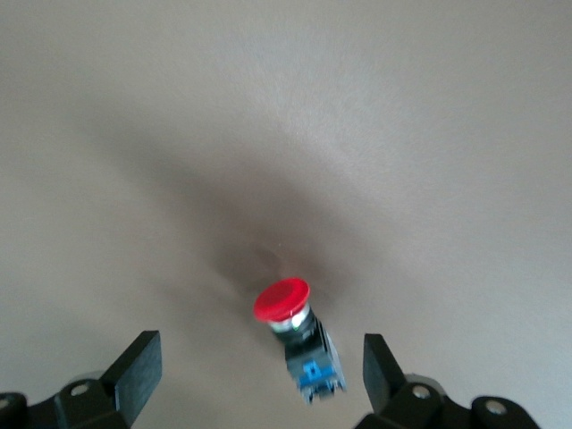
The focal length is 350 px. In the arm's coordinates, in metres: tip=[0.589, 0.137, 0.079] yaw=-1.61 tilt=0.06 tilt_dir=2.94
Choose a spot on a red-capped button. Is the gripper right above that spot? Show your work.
Red-capped button: pixel (282, 299)
Where the gripper would land: (271, 292)
Error right in the image ~ 0.007 m
Error up in the image ~ -0.002 m
Image right, in the arm's axes = (cos(yaw), sin(yaw)) = (cos(-1.61), sin(-1.61)) = (-0.039, -0.999)
Image up, in the arm's axes = (-sin(yaw), cos(yaw)) = (0.999, -0.039)
Move = error right * image right + error up * image up = 0.007 * (-0.039, -0.999) + (-0.002) * (0.999, -0.039) = (-0.002, -0.007) m
New position = tip + move = (0.589, 0.137) + (-0.002, -0.007) = (0.587, 0.130) m
Length of the move = sqrt((-0.002)**2 + (-0.007)**2) = 0.007 m
Lined up (within 0.02 m)? 0.007 < 0.02, so yes
